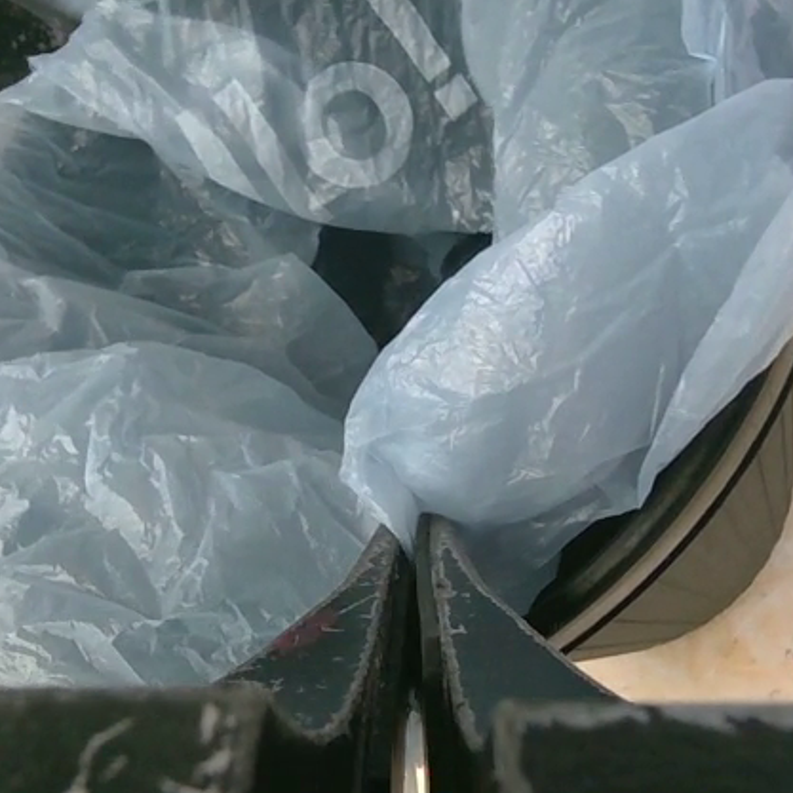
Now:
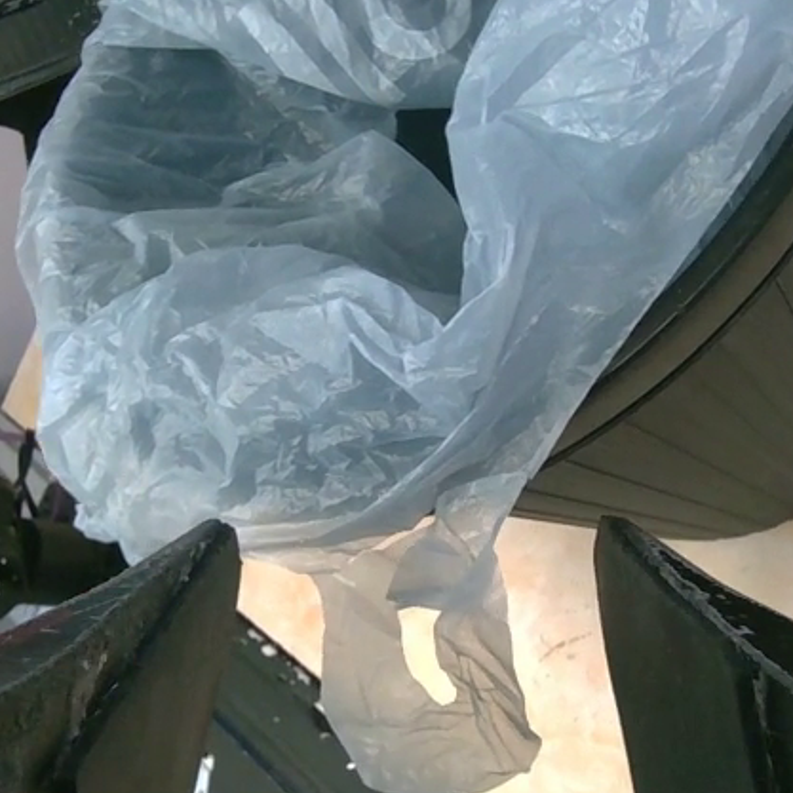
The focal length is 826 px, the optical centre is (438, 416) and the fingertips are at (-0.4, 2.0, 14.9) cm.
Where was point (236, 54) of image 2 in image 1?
[166, 150]
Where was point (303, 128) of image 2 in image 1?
[222, 229]
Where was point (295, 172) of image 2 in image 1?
[210, 277]
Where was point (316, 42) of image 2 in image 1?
[251, 157]
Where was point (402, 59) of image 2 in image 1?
[334, 185]
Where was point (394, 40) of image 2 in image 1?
[329, 166]
